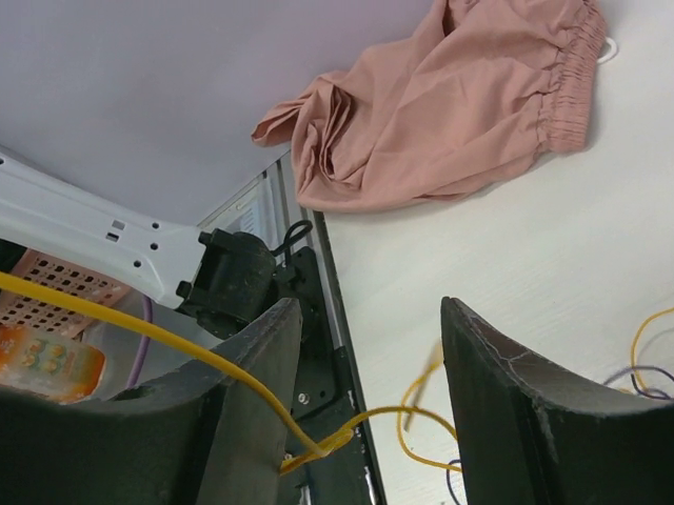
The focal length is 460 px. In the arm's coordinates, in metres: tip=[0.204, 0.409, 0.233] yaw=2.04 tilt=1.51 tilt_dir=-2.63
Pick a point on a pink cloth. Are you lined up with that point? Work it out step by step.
Pink cloth: at (411, 128)
Where the gripper would land if lowered straight down: (556, 439)
Gap right in the picture: about -0.067 m
Gap up in the picture: about 0.309 m
Picture right, in the arm's axes = (cos(yaw), sin(yaw)) = (cos(2.04), sin(2.04)) = (-0.452, 0.892)
Picture up, in the arm's axes = (-sin(yaw), cos(yaw)) = (-0.892, -0.452)
Move = gap right * picture right + gap up * picture up = -0.067 * (-0.452, 0.892) + 0.309 * (-0.892, -0.452) = (-0.245, -0.199) m
New position = tip + move = (0.204, 0.409) + (-0.245, -0.199) = (-0.041, 0.210) m
Length of the move = sqrt((-0.245)^2 + (-0.199)^2) = 0.316 m
Lined up (within 0.02 m)? 0.316 >= 0.02, so no
